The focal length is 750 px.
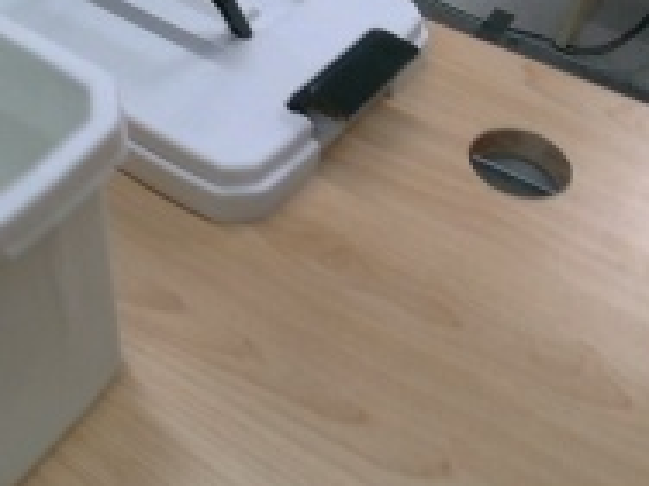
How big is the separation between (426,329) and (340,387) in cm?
4.4

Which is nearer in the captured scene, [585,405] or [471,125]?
[585,405]

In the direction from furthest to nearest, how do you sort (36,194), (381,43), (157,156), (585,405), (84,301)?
(381,43)
(157,156)
(585,405)
(84,301)
(36,194)

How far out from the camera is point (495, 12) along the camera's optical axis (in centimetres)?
156.1

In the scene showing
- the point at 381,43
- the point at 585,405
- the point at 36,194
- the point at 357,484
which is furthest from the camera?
the point at 381,43

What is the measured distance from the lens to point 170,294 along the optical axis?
0.299 m

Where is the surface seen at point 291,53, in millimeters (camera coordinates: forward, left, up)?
(364, 17, 94)

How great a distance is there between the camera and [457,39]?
1.430 ft

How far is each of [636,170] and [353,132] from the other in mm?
138

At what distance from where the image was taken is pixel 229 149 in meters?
0.318

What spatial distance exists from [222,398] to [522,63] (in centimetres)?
26.5

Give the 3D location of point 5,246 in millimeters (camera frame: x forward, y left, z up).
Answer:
(160, 70, -1)

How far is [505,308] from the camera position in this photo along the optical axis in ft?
1.028

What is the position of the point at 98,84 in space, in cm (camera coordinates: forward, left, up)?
(19.1, 6.0, 4.2)

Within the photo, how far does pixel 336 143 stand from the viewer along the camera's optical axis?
36.6 cm

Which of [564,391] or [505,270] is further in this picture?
[505,270]

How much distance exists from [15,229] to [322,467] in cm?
14.5

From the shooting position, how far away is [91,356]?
24.0 cm

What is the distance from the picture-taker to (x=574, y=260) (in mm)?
334

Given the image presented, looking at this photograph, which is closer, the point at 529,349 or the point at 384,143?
the point at 529,349

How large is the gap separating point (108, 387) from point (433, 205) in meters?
0.164

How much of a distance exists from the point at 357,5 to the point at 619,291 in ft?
0.645

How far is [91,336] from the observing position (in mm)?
233
